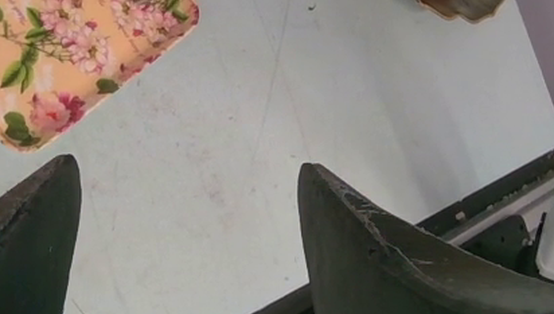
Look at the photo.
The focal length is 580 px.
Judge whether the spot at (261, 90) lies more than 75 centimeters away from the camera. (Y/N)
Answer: N
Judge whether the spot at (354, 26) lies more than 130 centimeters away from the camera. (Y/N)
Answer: N
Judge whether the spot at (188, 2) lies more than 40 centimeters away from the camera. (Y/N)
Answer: Y
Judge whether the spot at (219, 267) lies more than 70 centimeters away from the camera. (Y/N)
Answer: N
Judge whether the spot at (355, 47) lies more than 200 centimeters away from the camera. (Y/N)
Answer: N
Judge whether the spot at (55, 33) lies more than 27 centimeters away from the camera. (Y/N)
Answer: Y
